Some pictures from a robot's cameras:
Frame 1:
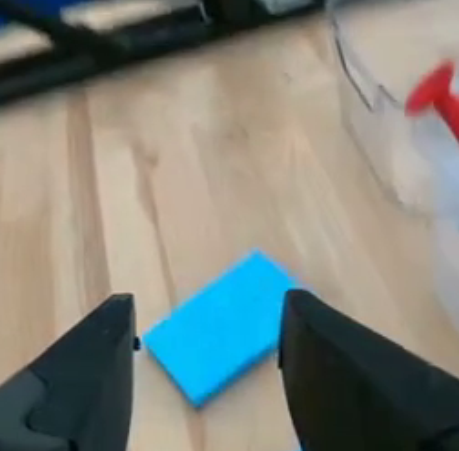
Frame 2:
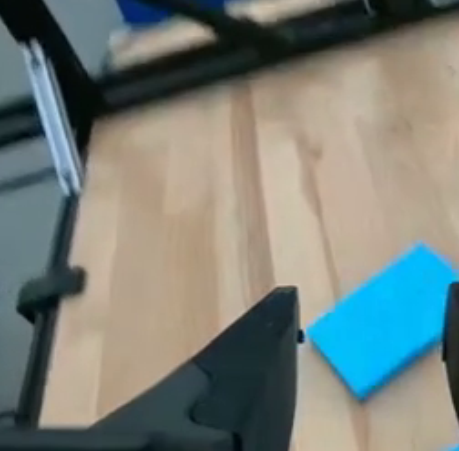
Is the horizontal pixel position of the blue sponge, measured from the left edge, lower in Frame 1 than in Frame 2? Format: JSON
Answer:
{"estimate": "yes"}
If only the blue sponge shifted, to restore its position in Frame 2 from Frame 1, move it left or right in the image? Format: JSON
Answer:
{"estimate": "right"}
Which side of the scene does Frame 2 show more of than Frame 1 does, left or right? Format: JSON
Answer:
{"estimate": "left"}
